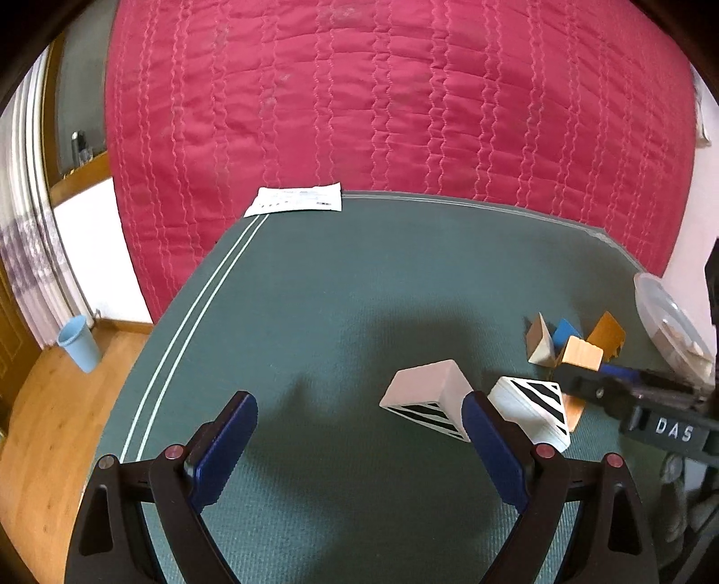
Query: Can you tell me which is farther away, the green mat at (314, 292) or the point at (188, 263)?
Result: The point at (188, 263) is the more distant one.
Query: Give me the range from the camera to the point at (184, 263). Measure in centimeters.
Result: Somewhere near 53.3 centimeters.
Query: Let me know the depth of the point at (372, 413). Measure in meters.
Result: Roughly 0.155 meters from the viewpoint.
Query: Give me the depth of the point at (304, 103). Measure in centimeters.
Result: I'd say 36.2 centimeters.
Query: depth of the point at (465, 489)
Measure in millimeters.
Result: The depth is 118 millimeters.
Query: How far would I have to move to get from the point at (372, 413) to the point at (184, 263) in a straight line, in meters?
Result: Estimated: 0.584 meters.
